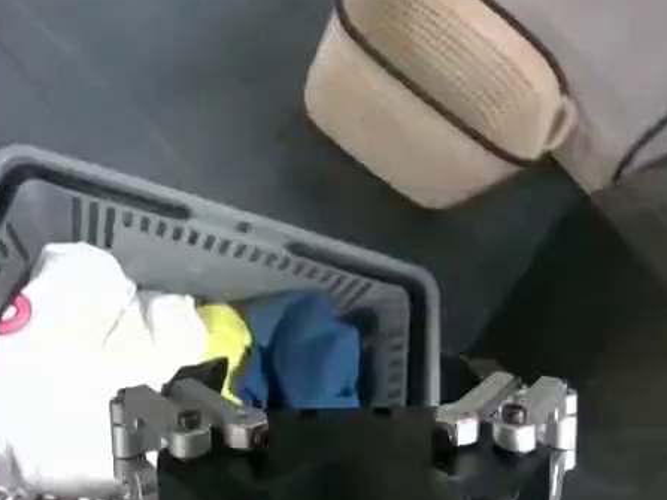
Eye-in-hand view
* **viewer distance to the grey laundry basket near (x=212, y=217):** 45 centimetres
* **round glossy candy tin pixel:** not in this picture
